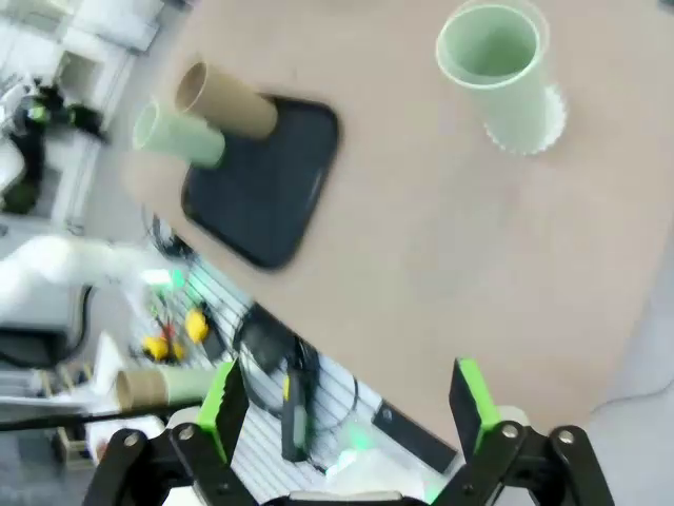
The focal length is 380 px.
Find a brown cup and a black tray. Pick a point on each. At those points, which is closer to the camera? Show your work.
Brown cup: at (209, 94), depth ≈ 47.3 cm
Black tray: at (254, 202), depth ≈ 60.9 cm
Comparison: 47.3 < 60.9
Closer: brown cup
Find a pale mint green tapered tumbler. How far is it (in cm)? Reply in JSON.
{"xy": [166, 131], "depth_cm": 55.7}
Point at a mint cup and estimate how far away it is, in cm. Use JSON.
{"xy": [492, 44], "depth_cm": 29.0}
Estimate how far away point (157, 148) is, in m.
0.574
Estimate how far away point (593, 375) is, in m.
0.310
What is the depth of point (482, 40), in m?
0.287
